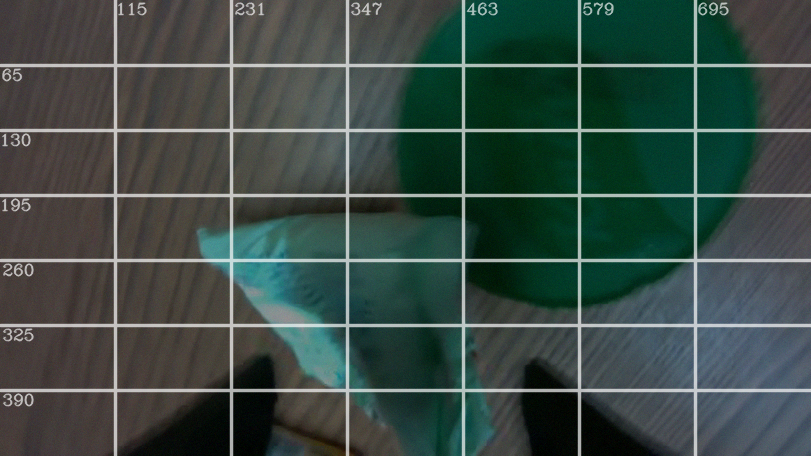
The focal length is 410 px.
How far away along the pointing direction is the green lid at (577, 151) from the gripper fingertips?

79 mm

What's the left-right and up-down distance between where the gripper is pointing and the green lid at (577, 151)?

65 mm right, 33 mm up

